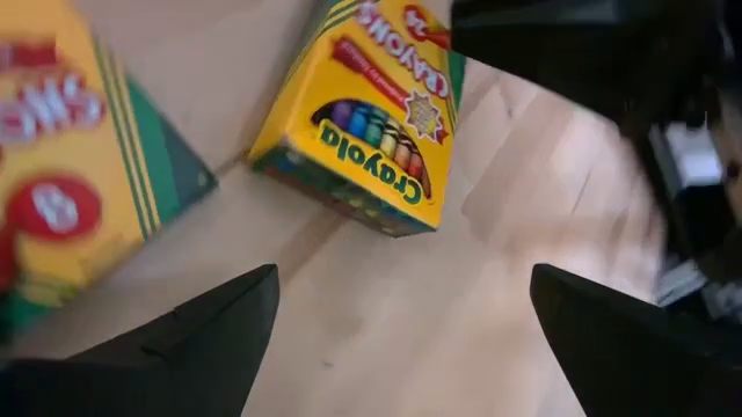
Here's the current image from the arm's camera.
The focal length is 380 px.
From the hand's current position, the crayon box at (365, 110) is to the left.
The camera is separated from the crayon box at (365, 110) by 14 centimeters.
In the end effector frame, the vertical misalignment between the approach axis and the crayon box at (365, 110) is 4 centimeters up.
